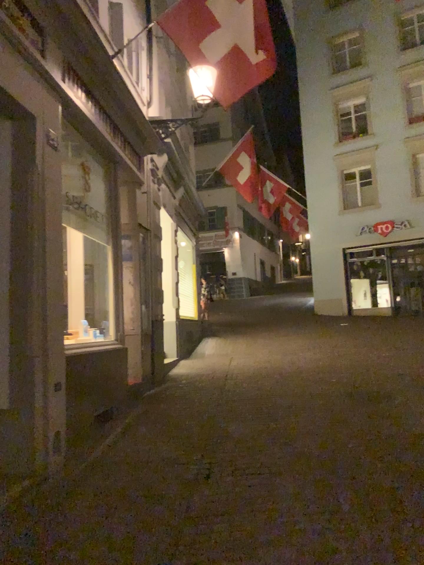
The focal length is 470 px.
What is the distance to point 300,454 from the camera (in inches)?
161

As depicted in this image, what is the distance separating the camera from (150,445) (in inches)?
177

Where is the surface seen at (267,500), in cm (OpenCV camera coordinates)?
(39, 158, 330)

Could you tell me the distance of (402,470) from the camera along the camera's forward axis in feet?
12.1

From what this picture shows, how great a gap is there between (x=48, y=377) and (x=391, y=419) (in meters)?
3.42

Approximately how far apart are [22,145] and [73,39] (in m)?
1.24

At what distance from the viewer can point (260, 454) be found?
416 cm

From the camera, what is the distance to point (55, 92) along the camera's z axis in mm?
4309

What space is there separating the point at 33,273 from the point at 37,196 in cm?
67

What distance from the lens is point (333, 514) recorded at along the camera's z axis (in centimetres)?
305

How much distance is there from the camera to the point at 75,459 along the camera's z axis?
4145 mm

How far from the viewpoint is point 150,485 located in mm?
3650

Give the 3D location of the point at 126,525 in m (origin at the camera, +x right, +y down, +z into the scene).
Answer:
(-0.56, 1.63, 3.07)

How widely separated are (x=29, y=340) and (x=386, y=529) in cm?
296

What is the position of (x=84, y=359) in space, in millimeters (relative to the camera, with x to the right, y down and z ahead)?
(-1279, 839, 4727)

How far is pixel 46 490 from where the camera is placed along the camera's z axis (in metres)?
3.53
